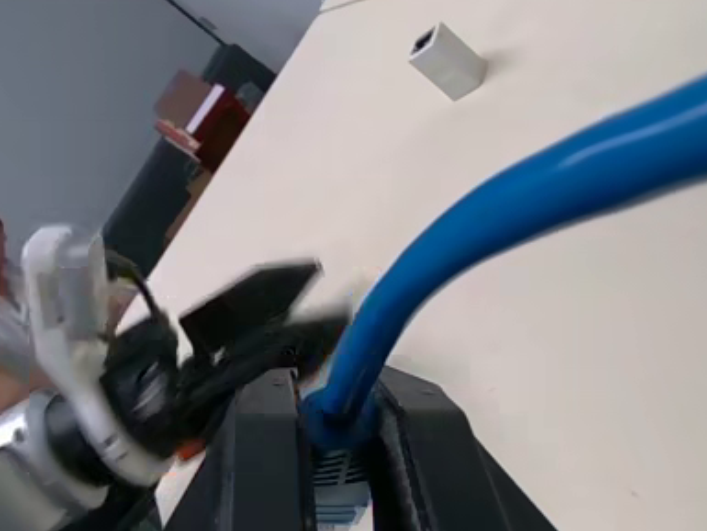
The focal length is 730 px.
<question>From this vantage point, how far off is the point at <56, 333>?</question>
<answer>About 25.9 centimeters.</answer>
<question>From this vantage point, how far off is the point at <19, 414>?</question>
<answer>About 27.6 centimeters.</answer>
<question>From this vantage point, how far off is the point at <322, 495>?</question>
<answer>About 9.2 centimeters.</answer>
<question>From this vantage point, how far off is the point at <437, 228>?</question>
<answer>About 6.5 centimeters.</answer>
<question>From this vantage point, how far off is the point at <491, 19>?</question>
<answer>About 42.8 centimeters.</answer>
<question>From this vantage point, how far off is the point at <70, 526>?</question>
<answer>About 31.6 centimeters.</answer>
